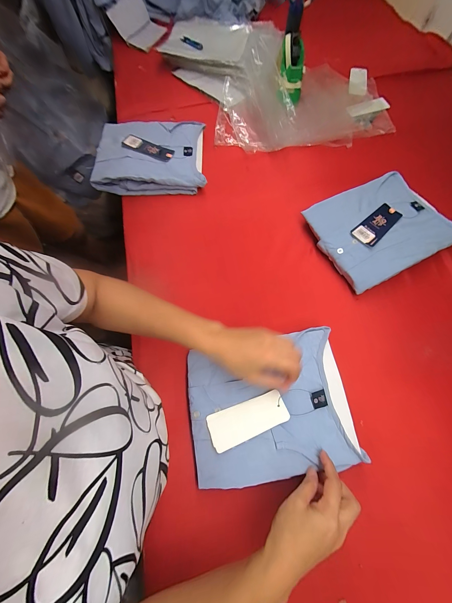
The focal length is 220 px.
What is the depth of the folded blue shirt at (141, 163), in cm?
55.9
